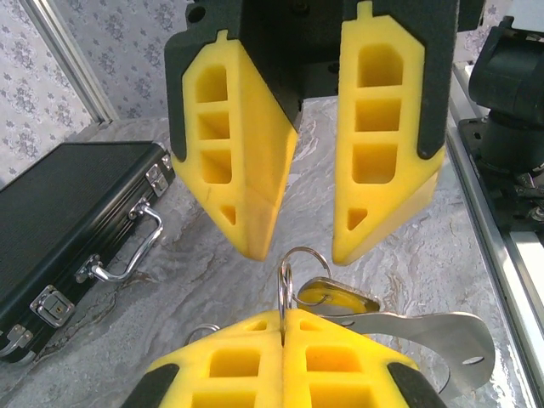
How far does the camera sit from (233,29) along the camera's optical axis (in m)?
0.10

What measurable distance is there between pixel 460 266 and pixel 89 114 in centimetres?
82.8

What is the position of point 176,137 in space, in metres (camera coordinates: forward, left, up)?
(0.103, 0.031, 0.021)

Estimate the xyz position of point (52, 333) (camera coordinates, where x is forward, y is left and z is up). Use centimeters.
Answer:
(32.9, 22.3, -12.9)

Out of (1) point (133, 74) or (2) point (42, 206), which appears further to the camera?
(1) point (133, 74)

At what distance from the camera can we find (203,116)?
0.327 ft

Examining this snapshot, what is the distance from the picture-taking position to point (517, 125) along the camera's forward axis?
322mm

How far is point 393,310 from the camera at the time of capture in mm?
284

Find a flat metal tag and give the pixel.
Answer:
[425, 336]

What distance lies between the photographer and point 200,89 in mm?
100

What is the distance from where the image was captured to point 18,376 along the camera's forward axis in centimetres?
31.0

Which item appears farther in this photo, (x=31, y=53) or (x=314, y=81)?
(x=31, y=53)

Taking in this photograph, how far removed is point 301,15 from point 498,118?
314 millimetres

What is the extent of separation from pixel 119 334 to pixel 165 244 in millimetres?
115

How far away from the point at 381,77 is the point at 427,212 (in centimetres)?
30.2

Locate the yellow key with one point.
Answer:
(336, 296)

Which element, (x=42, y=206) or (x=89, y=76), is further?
(x=89, y=76)

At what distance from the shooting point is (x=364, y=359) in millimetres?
65

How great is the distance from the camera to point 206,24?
0.10m

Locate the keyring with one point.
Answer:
(285, 285)
